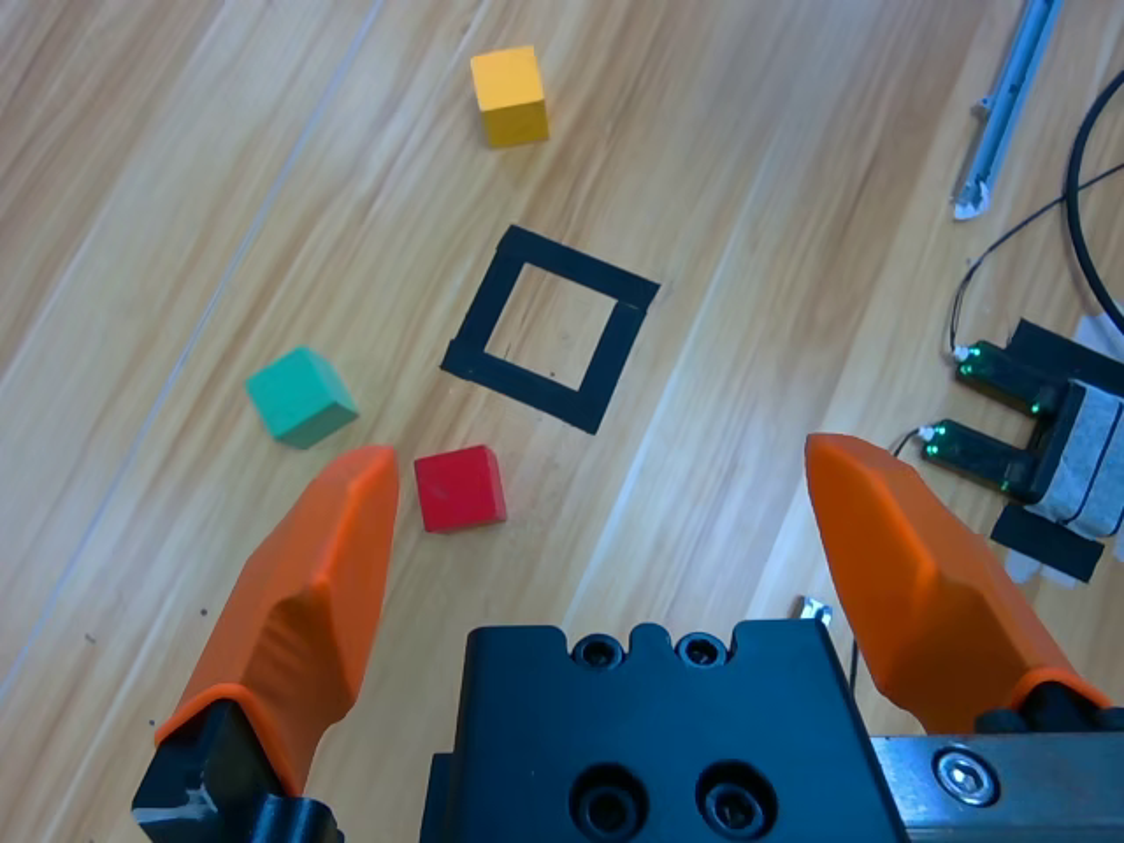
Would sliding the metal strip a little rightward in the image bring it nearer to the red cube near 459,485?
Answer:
no
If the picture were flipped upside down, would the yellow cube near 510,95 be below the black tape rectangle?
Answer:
yes
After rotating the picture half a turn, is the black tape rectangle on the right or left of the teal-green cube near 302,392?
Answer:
left
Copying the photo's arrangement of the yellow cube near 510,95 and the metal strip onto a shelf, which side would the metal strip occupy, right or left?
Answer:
right
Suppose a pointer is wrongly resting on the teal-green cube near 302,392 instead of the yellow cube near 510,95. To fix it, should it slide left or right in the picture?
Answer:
right
